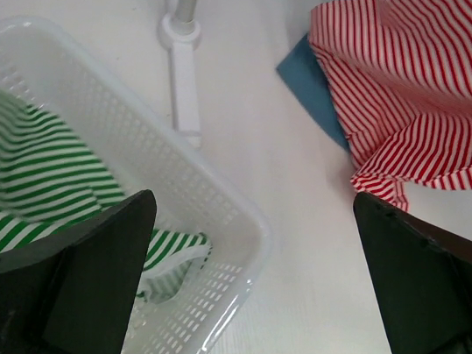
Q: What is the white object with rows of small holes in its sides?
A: It is a white plastic basket, like a laundry basket.
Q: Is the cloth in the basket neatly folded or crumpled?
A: It is lying crumpled in the basket.
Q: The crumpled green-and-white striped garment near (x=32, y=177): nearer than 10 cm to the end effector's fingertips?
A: no
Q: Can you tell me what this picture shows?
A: Between two dark gripper fingers, a white perforated basket holding green-and-white striped cloth sits on a pale surface, with red-and-white striped fabric and a dark blue piece at the upper right.
